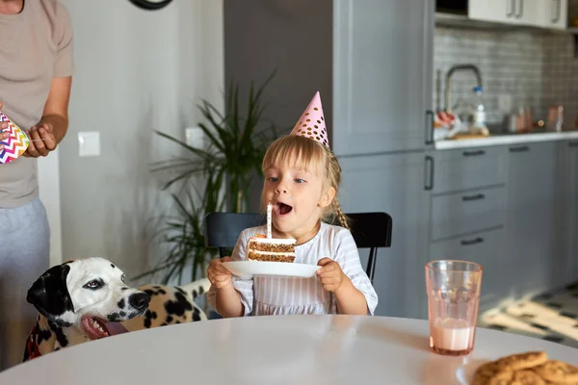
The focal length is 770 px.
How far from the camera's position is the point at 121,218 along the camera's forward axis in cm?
336

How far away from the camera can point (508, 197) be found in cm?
425

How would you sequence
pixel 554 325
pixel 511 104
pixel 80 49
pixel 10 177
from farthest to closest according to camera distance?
pixel 511 104 > pixel 554 325 > pixel 80 49 > pixel 10 177

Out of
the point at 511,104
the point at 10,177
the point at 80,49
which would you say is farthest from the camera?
the point at 511,104

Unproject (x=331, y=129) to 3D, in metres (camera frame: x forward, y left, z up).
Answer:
(3.28, -0.18, 0.27)

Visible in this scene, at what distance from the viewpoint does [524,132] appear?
492 centimetres

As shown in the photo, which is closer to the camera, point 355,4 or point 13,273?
point 13,273

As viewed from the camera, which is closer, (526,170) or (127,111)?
(127,111)

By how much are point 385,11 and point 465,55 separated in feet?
5.03

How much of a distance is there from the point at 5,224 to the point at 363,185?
1.79 meters

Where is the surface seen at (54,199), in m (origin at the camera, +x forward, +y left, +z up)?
(2.97, 0.91, -0.03)

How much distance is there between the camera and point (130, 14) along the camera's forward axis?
10.8ft

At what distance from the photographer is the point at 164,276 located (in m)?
3.52

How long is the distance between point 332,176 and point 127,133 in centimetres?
170

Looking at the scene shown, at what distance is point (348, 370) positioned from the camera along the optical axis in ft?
3.71

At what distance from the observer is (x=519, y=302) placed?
445 cm

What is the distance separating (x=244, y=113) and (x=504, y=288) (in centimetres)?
183

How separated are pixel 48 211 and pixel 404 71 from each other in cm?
172

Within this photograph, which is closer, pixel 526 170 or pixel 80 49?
pixel 80 49

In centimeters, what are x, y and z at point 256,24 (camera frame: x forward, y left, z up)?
(351, 15, 77)

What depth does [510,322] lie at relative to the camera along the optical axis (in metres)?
4.05

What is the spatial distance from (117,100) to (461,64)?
2379 mm

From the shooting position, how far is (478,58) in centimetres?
493
